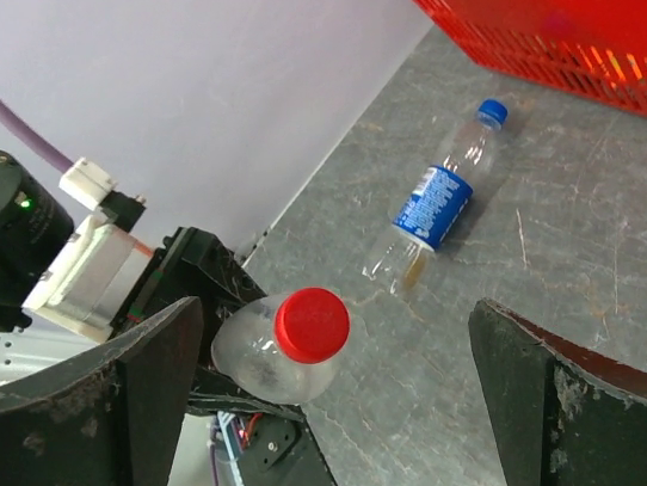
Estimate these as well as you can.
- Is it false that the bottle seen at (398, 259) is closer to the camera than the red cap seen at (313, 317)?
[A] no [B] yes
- B
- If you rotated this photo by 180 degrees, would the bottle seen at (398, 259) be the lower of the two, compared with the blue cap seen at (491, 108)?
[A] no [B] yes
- A
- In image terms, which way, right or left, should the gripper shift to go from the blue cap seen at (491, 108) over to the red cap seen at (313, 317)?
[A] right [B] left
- B
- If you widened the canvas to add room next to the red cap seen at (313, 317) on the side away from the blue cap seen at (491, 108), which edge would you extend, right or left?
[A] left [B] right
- A
